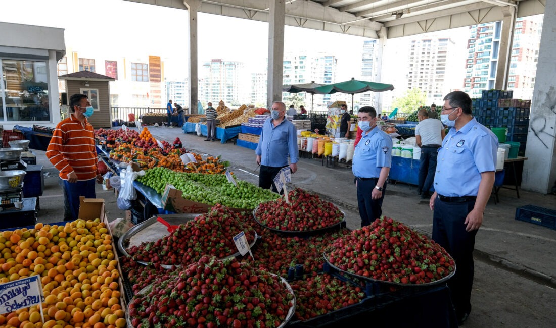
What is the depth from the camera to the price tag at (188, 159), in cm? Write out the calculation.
Edge pixels: (182, 161), (194, 156)
True span across the view ~ 22.2 cm
Span in pixels = sqrt((194 - 182)**2 + (161 - 156)**2) = 13 px
Focal length ~ 350 px
Distance = focal length * true span / span in pixels = 350 * 22.2 / 13 = 597.7 cm
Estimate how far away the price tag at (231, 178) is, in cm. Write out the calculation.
Edge pixels: (227, 170), (235, 186)
True span across the view ~ 23.8 cm
Span in pixels = sqrt((235 - 227)**2 + (186 - 170)**2) = 18 px
Distance = focal length * true span / span in pixels = 350 * 23.8 / 18 = 462.8 cm
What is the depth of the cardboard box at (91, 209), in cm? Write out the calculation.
Edge pixels: (79, 208), (104, 208)
True span across the view ~ 23.5 cm
Span in pixels = 104 - 79 = 25 px
Distance = focal length * true span / span in pixels = 350 * 23.5 / 25 = 329.0 cm
